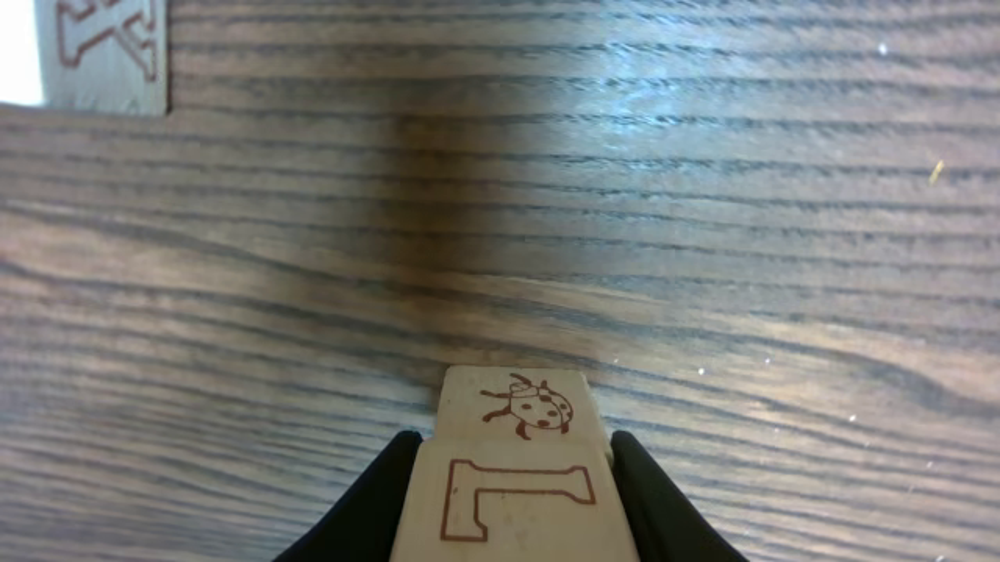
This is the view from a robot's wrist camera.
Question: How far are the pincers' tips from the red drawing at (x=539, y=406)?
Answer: 0.014 meters

